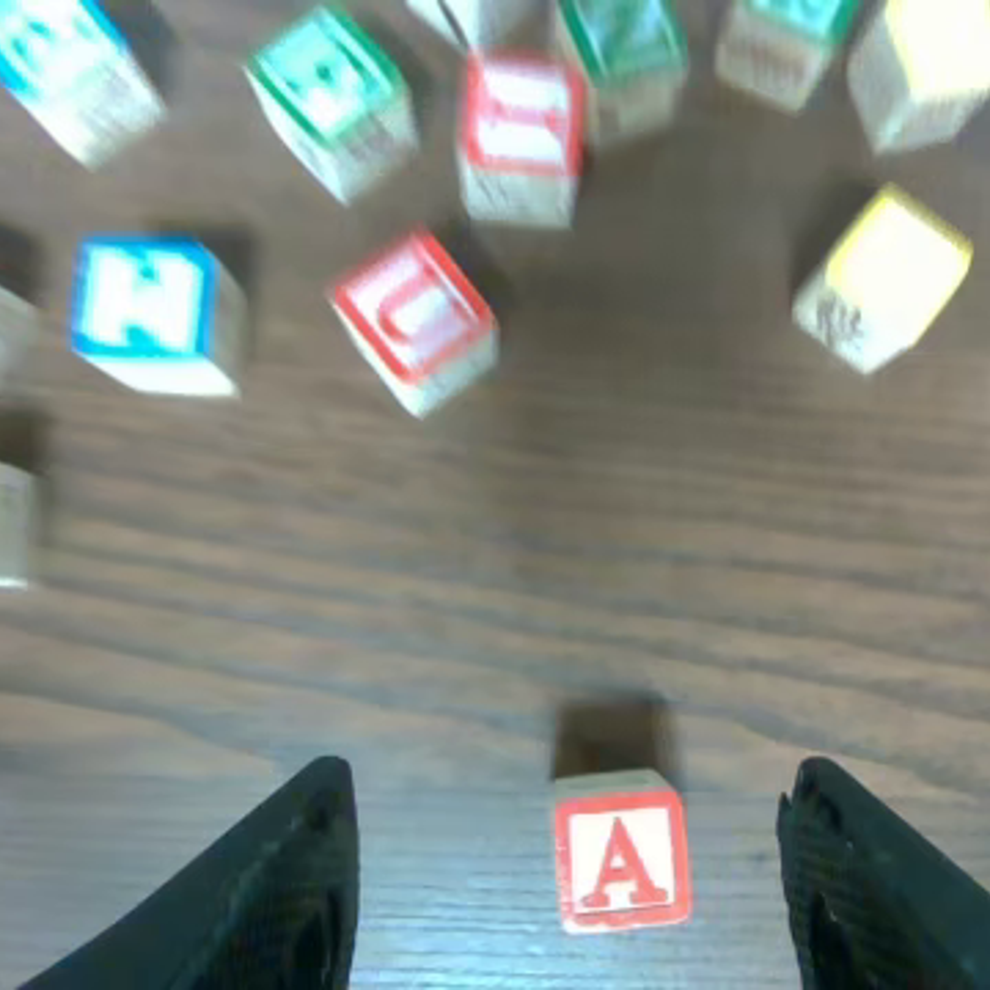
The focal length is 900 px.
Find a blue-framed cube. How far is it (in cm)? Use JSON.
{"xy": [149, 303], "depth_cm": 21.7}
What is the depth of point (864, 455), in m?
0.257
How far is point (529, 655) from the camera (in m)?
0.242
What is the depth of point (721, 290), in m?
0.261
